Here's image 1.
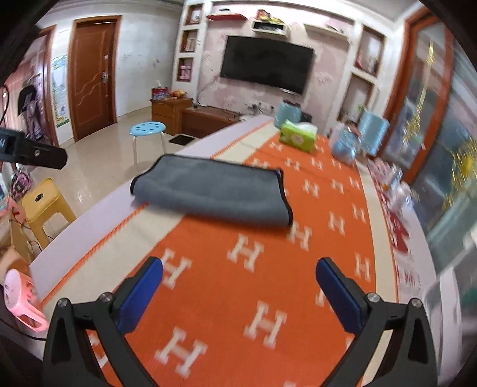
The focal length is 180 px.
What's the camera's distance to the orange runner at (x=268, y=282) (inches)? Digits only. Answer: 9.6
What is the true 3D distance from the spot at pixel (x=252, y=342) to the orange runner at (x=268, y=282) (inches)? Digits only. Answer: 3.6
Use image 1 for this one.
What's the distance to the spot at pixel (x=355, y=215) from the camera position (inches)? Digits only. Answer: 15.8
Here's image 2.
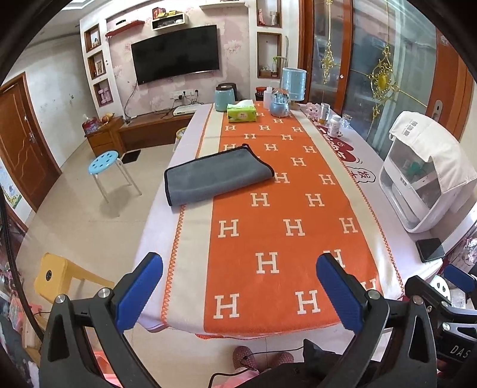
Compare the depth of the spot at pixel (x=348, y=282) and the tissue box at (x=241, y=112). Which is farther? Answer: tissue box at (x=241, y=112)
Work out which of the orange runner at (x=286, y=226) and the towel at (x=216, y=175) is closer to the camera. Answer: orange runner
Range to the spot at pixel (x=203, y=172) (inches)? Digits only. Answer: 21.4
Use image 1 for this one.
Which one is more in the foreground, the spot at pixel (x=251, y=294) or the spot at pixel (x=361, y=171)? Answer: spot at pixel (x=251, y=294)
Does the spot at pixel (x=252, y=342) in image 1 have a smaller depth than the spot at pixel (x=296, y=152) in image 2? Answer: Yes
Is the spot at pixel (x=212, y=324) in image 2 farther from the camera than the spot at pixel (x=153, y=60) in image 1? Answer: No
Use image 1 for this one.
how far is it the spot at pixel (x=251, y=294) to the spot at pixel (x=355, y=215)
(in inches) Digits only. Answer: 13.6
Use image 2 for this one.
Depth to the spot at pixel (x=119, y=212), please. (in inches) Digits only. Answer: 58.1
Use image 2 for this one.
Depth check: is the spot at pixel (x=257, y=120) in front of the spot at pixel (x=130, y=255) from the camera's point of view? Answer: Yes
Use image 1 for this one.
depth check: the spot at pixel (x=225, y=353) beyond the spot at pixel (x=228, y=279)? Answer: No
